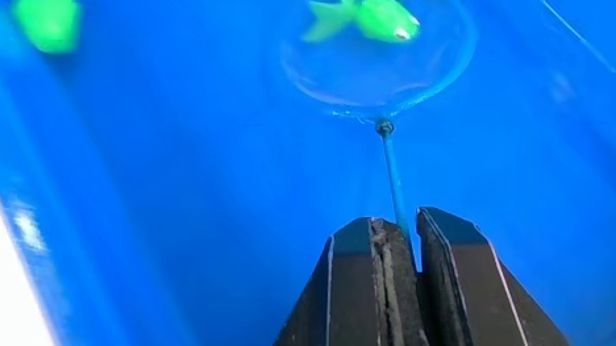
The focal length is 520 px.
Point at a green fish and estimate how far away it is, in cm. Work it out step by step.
Position in the image: (379, 16)
Endpoints: (309, 4), (402, 5)
Apparent size = √((402 − 309)² + (5 − 4)²) = 93 px
Physical size ≈ 3.5 cm
Depth = focal length × physical size / apparent size = 520 × 3.5 / 93 = 19.6 cm
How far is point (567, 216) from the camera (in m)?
0.17
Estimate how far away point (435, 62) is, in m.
0.19
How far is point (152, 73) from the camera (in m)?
0.18
